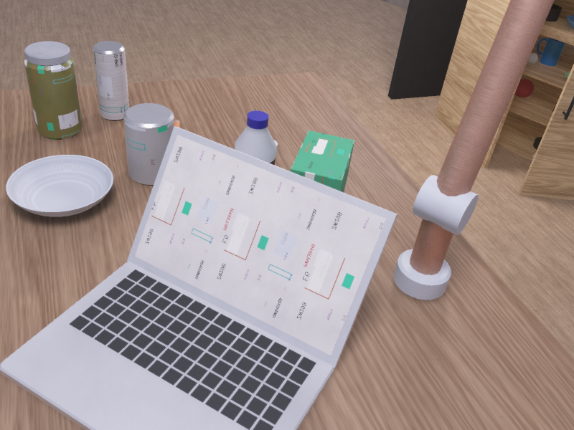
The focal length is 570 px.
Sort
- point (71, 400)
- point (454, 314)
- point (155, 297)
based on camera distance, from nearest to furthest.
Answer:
point (71, 400)
point (155, 297)
point (454, 314)

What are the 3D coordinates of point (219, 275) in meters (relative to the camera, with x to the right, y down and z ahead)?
(-0.082, 0.074, 0.697)

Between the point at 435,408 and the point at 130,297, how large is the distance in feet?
1.236

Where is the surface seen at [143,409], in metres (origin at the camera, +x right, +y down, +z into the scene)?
(-0.145, 0.197, 0.578)

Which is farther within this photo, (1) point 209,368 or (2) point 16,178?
(2) point 16,178

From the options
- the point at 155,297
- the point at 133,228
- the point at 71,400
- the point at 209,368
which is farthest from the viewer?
the point at 133,228

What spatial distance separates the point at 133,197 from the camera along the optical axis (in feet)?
2.864

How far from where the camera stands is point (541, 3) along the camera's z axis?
59.0cm

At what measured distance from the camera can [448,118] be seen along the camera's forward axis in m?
2.563

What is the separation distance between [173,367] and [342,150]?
13.17 inches

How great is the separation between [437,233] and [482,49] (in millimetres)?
1827

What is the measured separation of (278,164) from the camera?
0.988 m

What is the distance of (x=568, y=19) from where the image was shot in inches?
89.16

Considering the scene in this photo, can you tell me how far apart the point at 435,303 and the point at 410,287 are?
4.2 centimetres

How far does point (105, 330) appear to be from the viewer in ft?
2.142

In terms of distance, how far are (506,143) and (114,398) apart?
7.604 ft

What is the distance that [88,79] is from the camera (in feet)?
8.644

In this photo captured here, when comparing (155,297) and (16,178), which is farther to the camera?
(16,178)

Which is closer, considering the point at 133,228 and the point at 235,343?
the point at 235,343

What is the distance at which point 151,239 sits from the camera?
73.3 cm

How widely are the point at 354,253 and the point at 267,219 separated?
0.367 ft

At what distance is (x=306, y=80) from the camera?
127.2cm

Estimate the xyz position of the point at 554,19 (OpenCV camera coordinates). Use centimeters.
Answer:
(109.9, -80.2, 234.3)
